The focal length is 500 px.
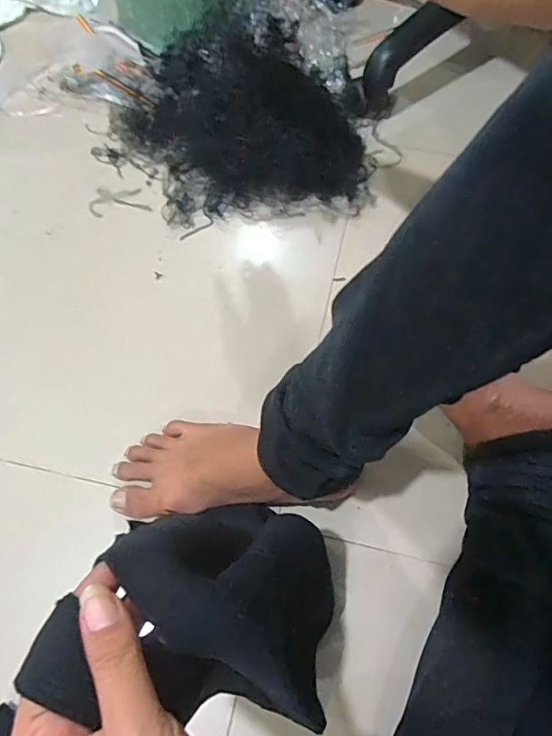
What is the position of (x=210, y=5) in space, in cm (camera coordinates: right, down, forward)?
(-10.0, -56.1, 78.1)

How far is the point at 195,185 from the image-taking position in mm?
734

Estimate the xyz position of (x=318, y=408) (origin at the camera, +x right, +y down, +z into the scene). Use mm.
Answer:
(32, 31, 371)

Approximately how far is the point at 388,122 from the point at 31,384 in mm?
651

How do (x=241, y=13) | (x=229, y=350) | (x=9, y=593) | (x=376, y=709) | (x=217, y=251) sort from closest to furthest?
(x=376, y=709), (x=9, y=593), (x=229, y=350), (x=217, y=251), (x=241, y=13)

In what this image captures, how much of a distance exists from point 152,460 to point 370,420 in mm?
268

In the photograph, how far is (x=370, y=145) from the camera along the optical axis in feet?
2.489

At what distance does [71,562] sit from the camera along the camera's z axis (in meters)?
0.509

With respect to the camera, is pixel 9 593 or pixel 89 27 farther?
pixel 89 27

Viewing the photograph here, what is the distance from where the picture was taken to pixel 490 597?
419mm

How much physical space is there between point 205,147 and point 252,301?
0.851ft

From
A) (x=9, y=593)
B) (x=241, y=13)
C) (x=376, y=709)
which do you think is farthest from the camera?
(x=241, y=13)

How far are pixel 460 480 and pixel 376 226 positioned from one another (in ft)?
1.207

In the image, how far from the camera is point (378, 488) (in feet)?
1.760

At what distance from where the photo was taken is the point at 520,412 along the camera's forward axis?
497 millimetres

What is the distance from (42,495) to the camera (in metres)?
0.542

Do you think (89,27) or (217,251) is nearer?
(217,251)

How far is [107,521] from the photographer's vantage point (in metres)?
0.524

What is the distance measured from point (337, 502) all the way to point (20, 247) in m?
0.546

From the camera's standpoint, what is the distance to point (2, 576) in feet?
1.666

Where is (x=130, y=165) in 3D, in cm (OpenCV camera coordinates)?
(-21.7, -30.5, 75.6)

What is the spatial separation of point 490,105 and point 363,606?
77.3cm

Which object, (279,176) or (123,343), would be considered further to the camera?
(279,176)
